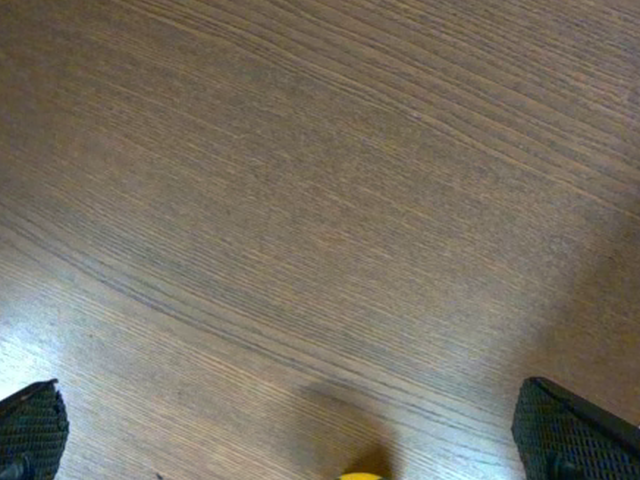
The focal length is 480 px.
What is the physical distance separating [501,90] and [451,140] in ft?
0.119

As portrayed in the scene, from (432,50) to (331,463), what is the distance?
25.2cm

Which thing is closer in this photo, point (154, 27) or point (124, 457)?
point (154, 27)

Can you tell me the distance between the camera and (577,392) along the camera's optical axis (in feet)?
0.925

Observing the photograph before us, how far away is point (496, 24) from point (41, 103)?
0.266 m

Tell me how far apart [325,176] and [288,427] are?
15.8 cm

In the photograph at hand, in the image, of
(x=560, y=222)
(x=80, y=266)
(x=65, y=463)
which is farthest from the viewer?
(x=65, y=463)

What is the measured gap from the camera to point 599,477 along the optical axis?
0.074m

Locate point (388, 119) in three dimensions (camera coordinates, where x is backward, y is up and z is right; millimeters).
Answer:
(-266, 67, 37)

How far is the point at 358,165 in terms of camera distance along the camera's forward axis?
0.271m

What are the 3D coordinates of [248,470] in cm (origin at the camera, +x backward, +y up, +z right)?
(-30.7, -14.9, -4.6)

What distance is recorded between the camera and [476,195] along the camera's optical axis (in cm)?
26.9

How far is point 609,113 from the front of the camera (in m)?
0.258

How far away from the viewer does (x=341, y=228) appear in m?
0.278

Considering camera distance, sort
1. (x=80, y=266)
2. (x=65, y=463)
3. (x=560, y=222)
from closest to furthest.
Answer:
1. (x=560, y=222)
2. (x=80, y=266)
3. (x=65, y=463)

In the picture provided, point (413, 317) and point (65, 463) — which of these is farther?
point (65, 463)

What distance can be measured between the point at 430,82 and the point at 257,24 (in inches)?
3.99

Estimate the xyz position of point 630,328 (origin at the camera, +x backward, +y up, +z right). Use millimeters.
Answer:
(-274, -49, 173)

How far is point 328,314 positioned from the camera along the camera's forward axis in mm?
286

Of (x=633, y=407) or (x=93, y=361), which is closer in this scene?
(x=633, y=407)

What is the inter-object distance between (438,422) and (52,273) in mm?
259

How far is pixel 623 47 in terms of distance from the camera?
252mm

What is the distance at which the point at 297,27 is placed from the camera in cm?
26.2
